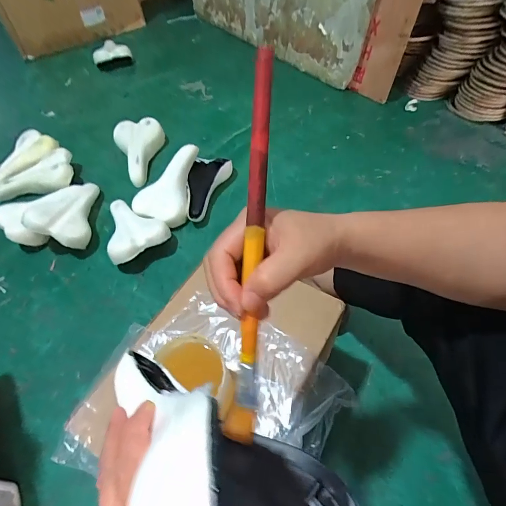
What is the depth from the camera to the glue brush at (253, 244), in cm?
24.7
